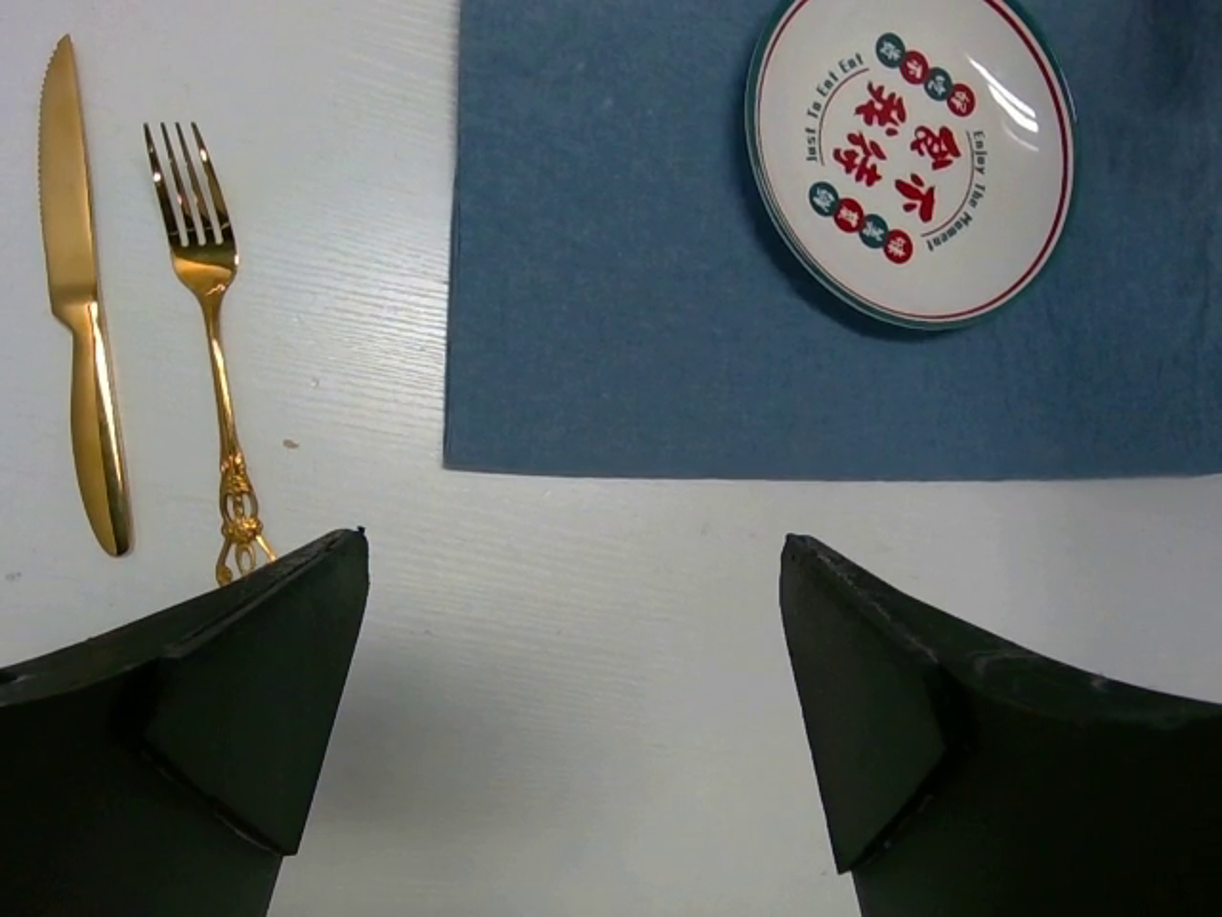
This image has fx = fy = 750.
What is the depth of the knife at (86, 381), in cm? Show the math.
Physical size: about 20.5 cm
Edges: (48, 66), (108, 553)
Size in pixels = sqrt((108 - 48)^2 + (553 - 66)^2) = 491 px
Depth = focal length * physical size / size in pixels = 750 * 20.5 / 491 = 31.3 cm
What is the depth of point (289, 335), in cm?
33.2
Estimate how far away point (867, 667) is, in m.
0.101
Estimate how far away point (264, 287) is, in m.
0.330
